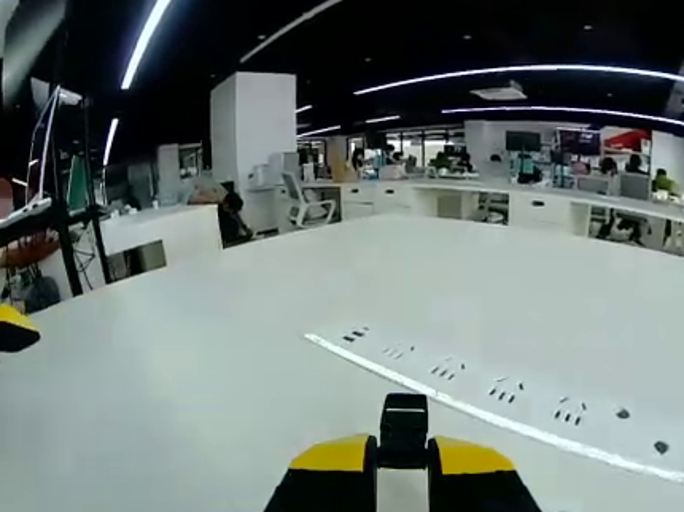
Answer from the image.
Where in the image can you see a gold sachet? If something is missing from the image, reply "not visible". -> not visible
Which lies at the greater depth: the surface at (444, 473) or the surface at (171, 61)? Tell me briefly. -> The surface at (171, 61), I'd say.
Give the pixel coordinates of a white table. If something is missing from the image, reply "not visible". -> (180, 407)
